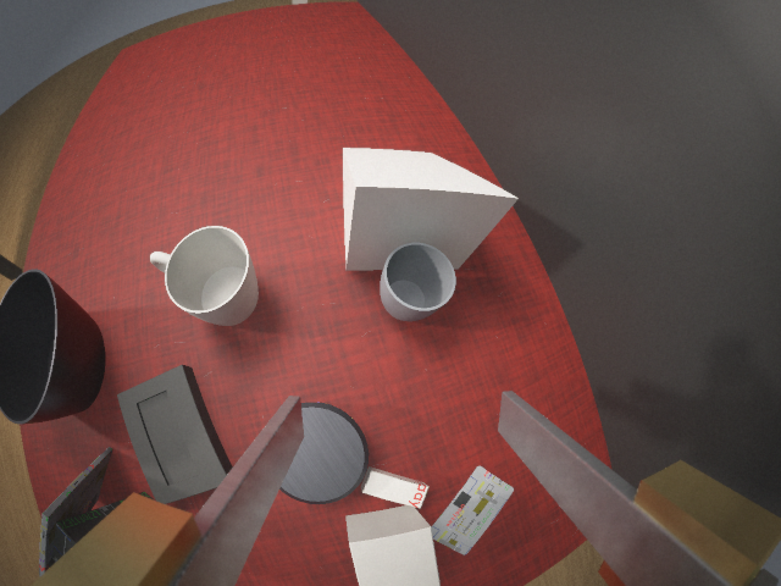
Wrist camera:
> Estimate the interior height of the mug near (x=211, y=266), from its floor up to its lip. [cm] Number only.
6.3
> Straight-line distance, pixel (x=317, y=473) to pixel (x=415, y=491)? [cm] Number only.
8.5
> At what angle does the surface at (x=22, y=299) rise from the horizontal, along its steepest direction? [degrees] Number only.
82
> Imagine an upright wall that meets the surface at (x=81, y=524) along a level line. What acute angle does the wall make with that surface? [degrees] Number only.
0
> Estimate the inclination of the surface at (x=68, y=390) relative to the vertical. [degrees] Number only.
9
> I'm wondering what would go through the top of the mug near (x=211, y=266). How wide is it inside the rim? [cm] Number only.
7.2
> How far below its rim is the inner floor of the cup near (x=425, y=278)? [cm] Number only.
5.7
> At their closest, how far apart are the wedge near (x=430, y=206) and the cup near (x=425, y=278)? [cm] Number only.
0.5
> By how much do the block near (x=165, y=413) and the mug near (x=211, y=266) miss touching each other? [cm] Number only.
4.5
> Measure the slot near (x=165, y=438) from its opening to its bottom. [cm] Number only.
0.4
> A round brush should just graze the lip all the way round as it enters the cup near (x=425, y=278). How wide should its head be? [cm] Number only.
5.5
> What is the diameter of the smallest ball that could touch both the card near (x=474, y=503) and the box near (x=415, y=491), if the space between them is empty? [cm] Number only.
3.0
